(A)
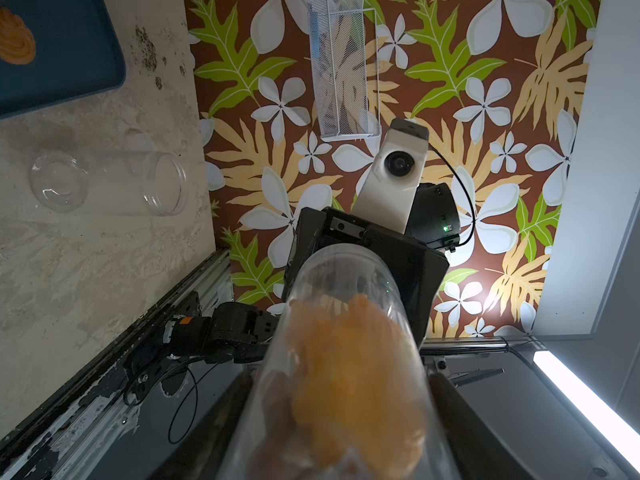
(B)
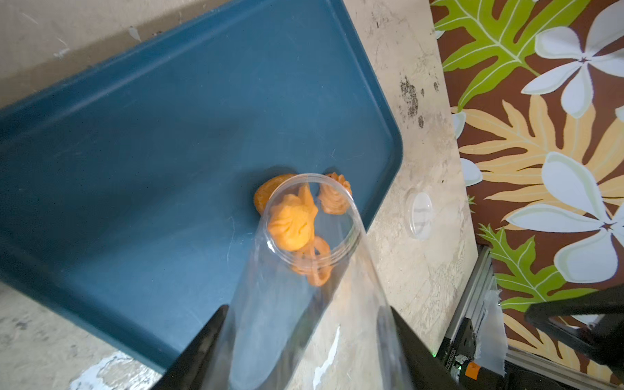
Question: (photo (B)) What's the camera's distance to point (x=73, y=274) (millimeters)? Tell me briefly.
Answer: Maybe 114 mm.

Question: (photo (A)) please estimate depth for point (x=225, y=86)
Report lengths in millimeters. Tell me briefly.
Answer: Somewhere near 666 mm.

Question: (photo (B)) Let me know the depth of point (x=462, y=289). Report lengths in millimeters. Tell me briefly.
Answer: The camera is 470 mm from point (x=462, y=289).

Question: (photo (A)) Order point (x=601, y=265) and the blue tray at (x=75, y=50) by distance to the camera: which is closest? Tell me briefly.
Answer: Closer: the blue tray at (x=75, y=50)

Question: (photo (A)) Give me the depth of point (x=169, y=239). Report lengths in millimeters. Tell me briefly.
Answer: Point (x=169, y=239) sits about 510 mm away.

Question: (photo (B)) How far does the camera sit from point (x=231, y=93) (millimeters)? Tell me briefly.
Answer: Approximately 168 mm.

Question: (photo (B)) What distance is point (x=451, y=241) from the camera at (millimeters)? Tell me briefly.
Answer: I'd estimate 437 mm.

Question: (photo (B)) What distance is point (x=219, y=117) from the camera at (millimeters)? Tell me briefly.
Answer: Somewhere near 161 mm.

